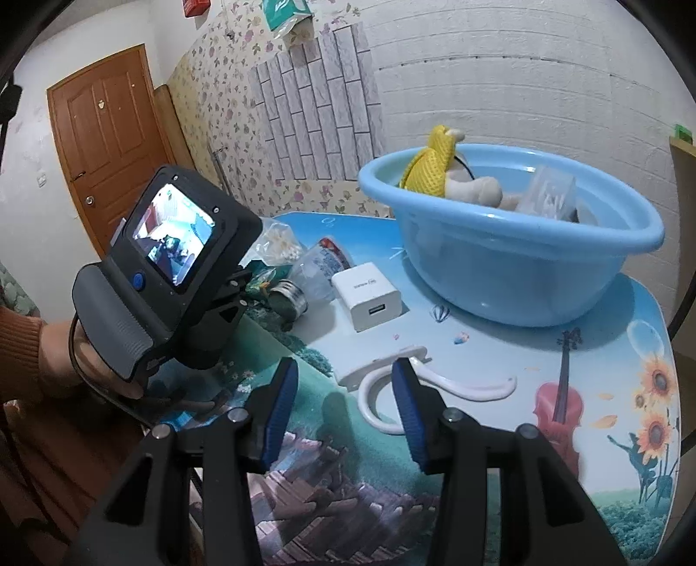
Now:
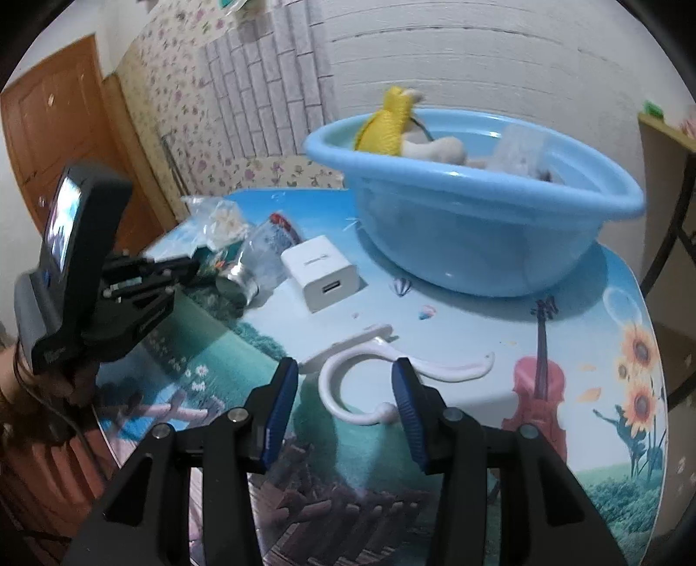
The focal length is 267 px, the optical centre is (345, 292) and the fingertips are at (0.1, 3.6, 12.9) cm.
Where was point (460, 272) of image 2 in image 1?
[494, 302]
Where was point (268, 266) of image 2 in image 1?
[317, 286]
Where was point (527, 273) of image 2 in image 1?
[554, 304]
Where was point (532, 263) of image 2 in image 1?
[558, 295]
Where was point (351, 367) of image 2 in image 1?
[387, 382]
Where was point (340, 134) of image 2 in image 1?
[390, 168]
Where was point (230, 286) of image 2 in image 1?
[281, 301]
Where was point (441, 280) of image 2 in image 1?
[477, 309]
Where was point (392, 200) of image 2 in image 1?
[436, 234]
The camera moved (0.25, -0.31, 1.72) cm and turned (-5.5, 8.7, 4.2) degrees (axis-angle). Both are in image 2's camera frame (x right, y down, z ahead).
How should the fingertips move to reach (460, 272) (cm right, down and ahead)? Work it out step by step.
In image 1: (494, 302)
Lens distortion: too large to triangulate
Estimated depth ≈ 13.7 cm
Right of the camera ≈ 6.3 cm
Down from the camera ≈ -1.1 cm
From the fingertips = (right, down, depth) - fingertips = (6.3, -1.1, 13.7) - (0.1, 3.6, 12.9) = (6.2, -4.7, 0.8) cm
Would the fingertips close on that exact spot? no
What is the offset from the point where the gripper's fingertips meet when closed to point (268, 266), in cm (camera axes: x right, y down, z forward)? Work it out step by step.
In image 1: (317, 286)
Lens distortion: small
With the camera's turn undone = (317, 286) rotated by (5.5, -8.7, -4.2) degrees = (273, 263)
Shift in x = 273 - 268 = 5 px, too small to triangulate
Estimated depth ≈ 18.8 cm
Right of the camera ≈ -5.6 cm
Down from the camera ≈ -1.9 cm
From the fingertips = (right, down, depth) - fingertips = (-5.6, -1.9, 18.8) - (0.1, 3.6, 12.9) = (-5.7, -5.5, 5.9) cm
Would the fingertips close on that exact spot? no
